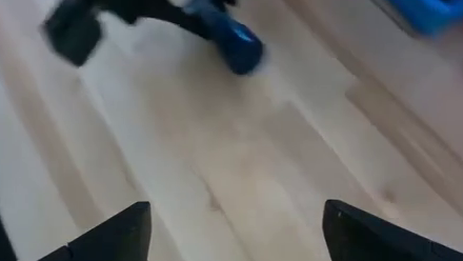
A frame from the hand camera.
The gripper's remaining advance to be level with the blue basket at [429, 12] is 5 inches.
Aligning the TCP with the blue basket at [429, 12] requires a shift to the right.
